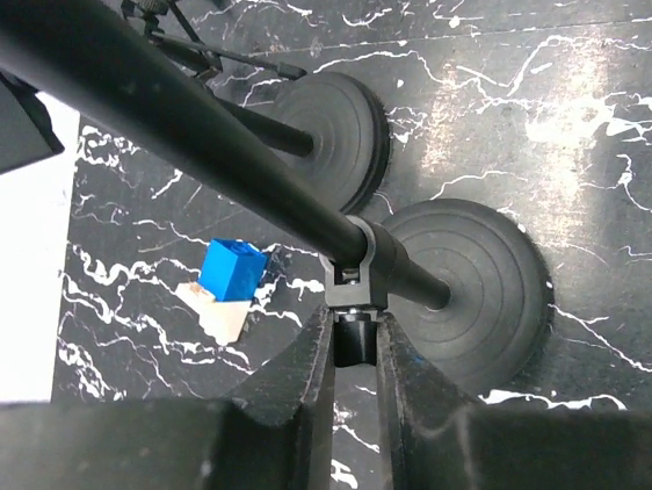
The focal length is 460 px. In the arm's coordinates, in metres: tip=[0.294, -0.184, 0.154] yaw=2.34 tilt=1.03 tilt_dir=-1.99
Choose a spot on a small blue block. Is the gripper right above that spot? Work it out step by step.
Small blue block: pixel (233, 267)
Spot straight below the gripper: (483, 304)
Error right in the image ≈ -0.176 m
Error up in the image ≈ 0.023 m
Image right, in the arm's axes = (cos(yaw), sin(yaw)) = (cos(2.34), sin(2.34)) = (-0.696, 0.718)
Image up, in the arm's axes = (-sin(yaw), cos(yaw)) = (-0.718, -0.696)
Move = error right × image right + error up × image up = -0.176 × (-0.696, 0.718) + 0.023 × (-0.718, -0.696) = (0.106, -0.142) m
Target = tip + move = (0.294, -0.184) + (0.106, -0.142) = (0.400, -0.326) m
Length of the move = √(0.106² + (-0.142)²) = 0.177 m
Lined up (within 0.02 m)? 0.177 ≥ 0.02, so no
